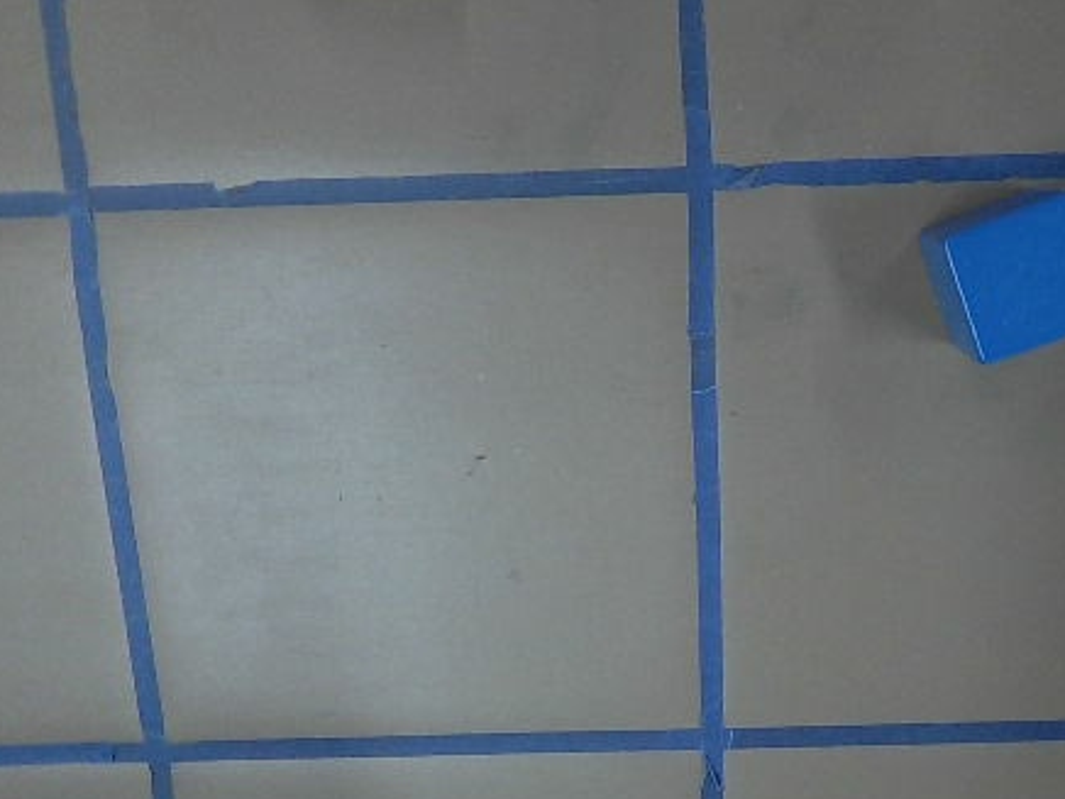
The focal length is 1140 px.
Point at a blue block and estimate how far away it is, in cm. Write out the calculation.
Pixel: (1014, 269)
Edges: (993, 207), (1039, 346)
Apparent size = sqrt((1039 - 993)**2 + (346 - 207)**2) = 146 px
Real size ~ 5.2 cm
Depth = focal length * real size / apparent size = 1140 * 5.2 / 146 = 40.6 cm
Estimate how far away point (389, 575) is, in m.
0.48
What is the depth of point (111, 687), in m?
0.50
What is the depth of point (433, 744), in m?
0.50
